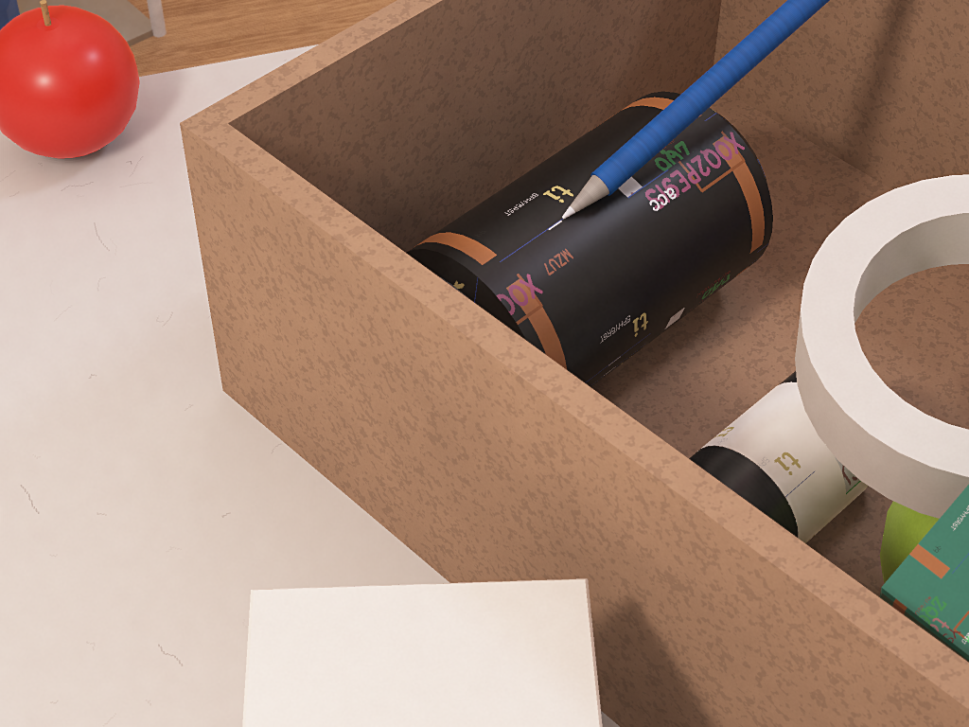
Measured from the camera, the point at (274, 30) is 207.0 cm away.
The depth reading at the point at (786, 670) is 43.3 cm.
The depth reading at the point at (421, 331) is 48.0 cm.
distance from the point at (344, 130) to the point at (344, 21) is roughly 155.9 cm
